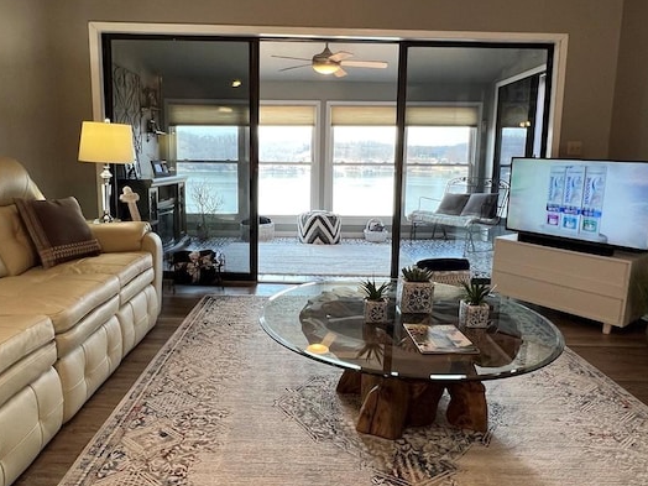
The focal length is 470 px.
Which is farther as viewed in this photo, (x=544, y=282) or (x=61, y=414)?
(x=544, y=282)

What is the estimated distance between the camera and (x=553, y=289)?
11.8ft

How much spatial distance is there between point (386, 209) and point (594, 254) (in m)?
4.23

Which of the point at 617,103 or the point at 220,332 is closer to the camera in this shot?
the point at 220,332

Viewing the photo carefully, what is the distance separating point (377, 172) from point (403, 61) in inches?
132

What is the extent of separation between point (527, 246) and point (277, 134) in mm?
4629

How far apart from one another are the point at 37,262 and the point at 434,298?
2221 millimetres

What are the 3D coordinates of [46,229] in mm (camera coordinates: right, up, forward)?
(-1574, 77, 2620)

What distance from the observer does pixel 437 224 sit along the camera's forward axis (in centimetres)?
497

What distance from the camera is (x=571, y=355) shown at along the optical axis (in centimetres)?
295

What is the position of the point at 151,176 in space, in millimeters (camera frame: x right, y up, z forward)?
(-1585, 613, 4269)

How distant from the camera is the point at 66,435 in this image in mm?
1951

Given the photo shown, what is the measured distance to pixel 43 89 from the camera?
371cm

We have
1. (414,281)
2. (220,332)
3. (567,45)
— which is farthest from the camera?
(567,45)

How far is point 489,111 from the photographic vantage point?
4.43 m

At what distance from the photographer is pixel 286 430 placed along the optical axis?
2032 millimetres

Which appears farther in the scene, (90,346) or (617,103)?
(617,103)

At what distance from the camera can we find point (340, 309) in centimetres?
233

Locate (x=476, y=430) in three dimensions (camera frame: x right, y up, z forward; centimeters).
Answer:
(65, -80, 208)

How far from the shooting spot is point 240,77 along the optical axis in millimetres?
4086

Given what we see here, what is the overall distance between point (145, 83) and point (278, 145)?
3374mm

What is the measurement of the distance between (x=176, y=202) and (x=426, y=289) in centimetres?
288

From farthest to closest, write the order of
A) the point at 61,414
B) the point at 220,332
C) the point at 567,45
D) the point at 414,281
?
1. the point at 567,45
2. the point at 220,332
3. the point at 414,281
4. the point at 61,414
